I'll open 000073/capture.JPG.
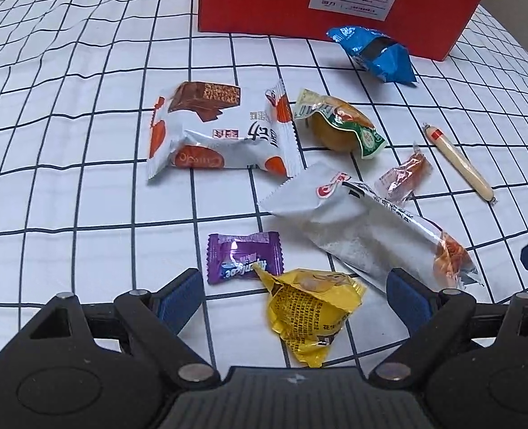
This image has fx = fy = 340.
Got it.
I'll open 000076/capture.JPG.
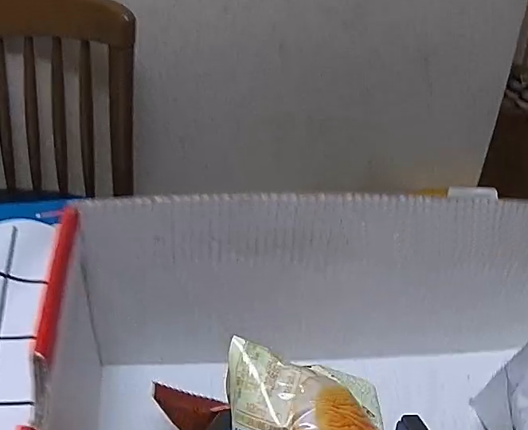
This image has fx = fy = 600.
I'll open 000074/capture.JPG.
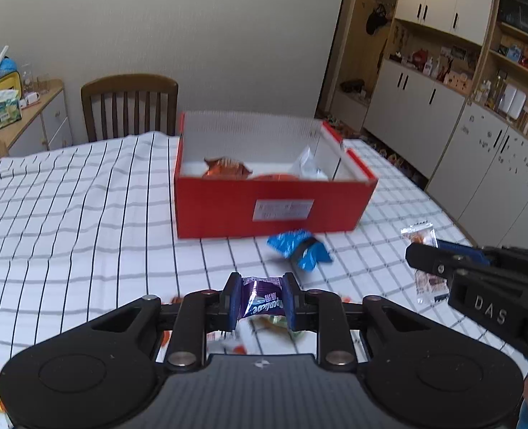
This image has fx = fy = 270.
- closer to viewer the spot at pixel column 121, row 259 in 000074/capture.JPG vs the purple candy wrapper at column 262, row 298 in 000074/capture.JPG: The purple candy wrapper at column 262, row 298 in 000074/capture.JPG
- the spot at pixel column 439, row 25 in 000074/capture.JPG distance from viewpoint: 1.393 m
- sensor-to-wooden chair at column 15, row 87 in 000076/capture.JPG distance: 0.915 m
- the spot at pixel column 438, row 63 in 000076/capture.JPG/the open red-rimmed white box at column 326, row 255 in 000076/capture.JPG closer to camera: The open red-rimmed white box at column 326, row 255 in 000076/capture.JPG
